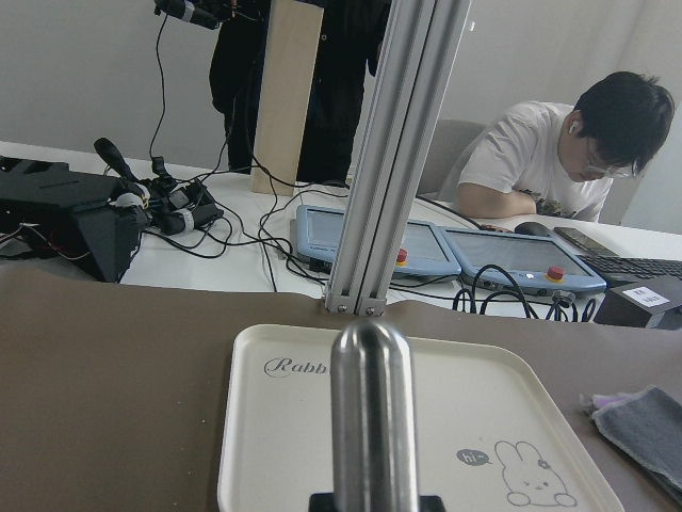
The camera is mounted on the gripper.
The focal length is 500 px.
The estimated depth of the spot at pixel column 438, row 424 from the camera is 43.6cm.
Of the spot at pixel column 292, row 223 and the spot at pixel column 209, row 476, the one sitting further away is the spot at pixel column 292, row 223.
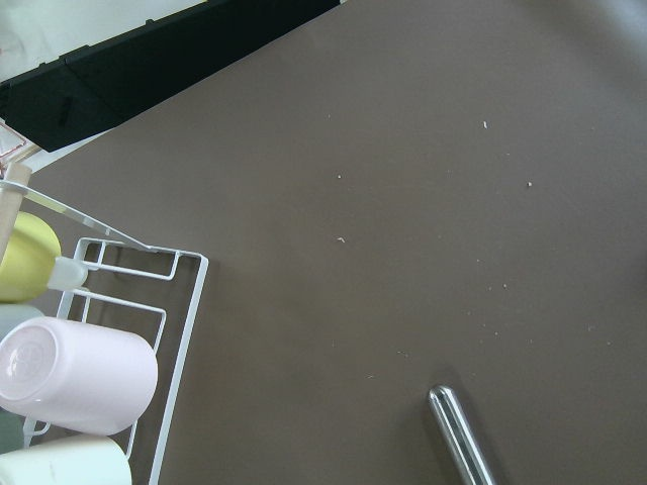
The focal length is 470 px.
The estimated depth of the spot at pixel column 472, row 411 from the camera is 38.2cm.
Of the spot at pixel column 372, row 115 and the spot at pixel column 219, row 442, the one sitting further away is the spot at pixel column 372, row 115.
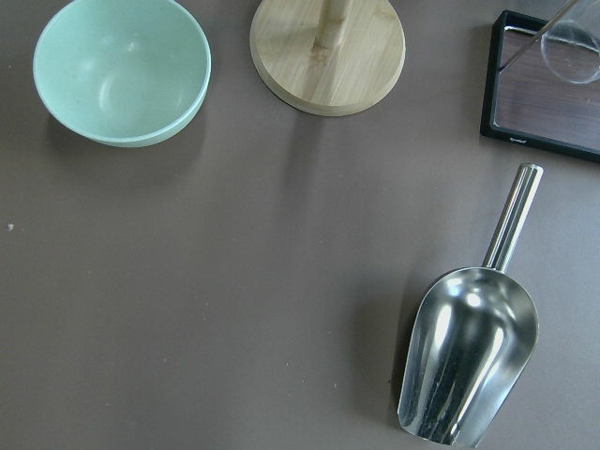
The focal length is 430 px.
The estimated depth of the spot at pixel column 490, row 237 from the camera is 40.1cm.
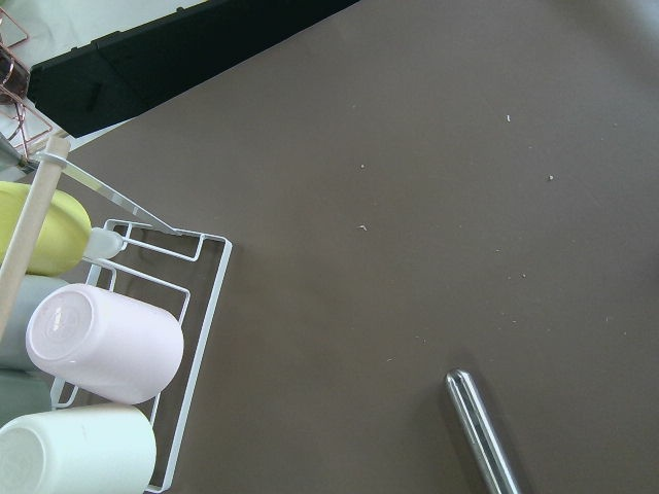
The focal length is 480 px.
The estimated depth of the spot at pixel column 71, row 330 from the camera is 29.1cm.
